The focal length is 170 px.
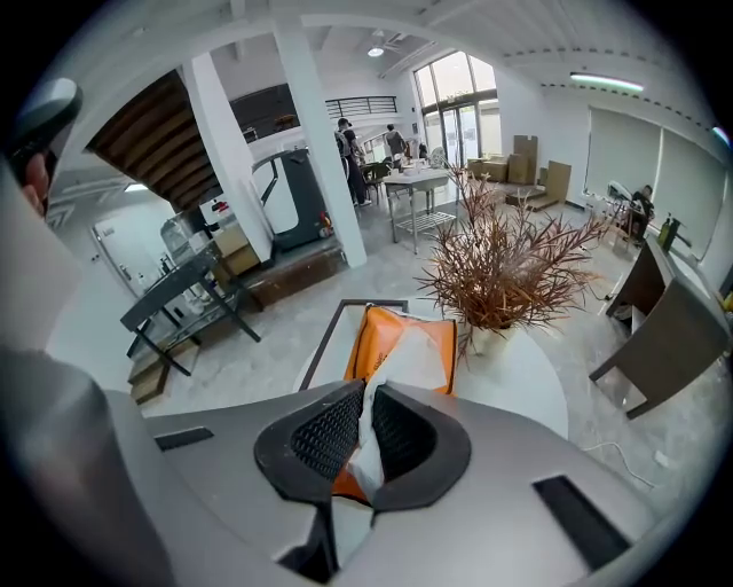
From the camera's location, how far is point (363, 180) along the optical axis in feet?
8.78

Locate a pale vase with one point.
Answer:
(495, 337)

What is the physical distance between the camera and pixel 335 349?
27.9 cm

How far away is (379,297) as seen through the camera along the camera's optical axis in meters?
1.48

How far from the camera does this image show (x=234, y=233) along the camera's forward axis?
1.41 metres

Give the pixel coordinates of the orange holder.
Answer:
[385,339]

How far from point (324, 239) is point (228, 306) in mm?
1243

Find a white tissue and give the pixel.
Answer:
[367,445]

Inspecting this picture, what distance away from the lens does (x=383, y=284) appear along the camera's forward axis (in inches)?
62.27

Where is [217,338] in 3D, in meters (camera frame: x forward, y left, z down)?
(1.513, 1.644, 0.457)

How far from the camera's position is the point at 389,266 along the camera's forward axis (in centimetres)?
175.7

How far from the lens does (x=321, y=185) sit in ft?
4.66

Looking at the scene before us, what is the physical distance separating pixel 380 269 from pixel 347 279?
353 millimetres

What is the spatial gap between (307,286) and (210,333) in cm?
134.1

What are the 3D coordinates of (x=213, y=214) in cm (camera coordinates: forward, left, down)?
(161.7, 192.5, -102.8)

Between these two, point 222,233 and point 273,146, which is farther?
point 273,146

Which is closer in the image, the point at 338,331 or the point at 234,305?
the point at 338,331

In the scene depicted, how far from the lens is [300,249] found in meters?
1.87

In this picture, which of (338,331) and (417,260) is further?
(417,260)

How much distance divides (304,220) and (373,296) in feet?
3.87
